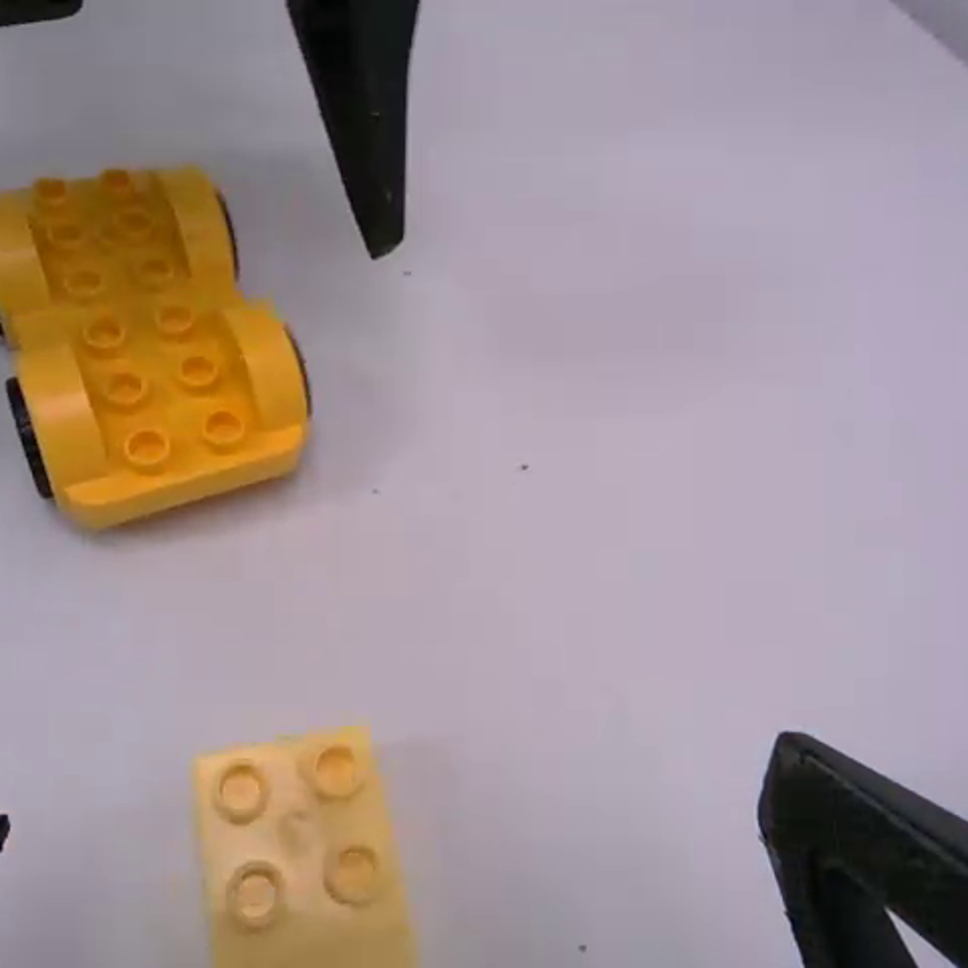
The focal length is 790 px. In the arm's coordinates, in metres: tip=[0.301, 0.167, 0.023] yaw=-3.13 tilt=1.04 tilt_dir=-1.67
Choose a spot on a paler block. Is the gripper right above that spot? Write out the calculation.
Paler block: at (305, 892)
Going straight down, the gripper lands at: (332, 844)
Offset right in the image ≈ -0.004 m
Offset up in the image ≈ -0.007 m
Image right, in the arm's axes = (cos(yaw), sin(yaw)) = (cos(-3.13), sin(-3.13)) = (-1.000, -0.012)
Image up, in the arm's axes = (-sin(yaw), cos(yaw)) = (0.012, -1.000)
Move = offset right * image right + offset up * image up = -0.004 * (-1.000, -0.012) + (-0.007) * (0.012, -1.000) = (0.004, 0.007) m
Target = tip + move = (0.301, 0.167) + (0.004, 0.007) = (0.305, 0.174) m
Distance to move = sqrt(0.004^2 + 0.007^2) = 0.008 m
Lined up (within 0.02 m)? 0.008 < 0.02, so yes
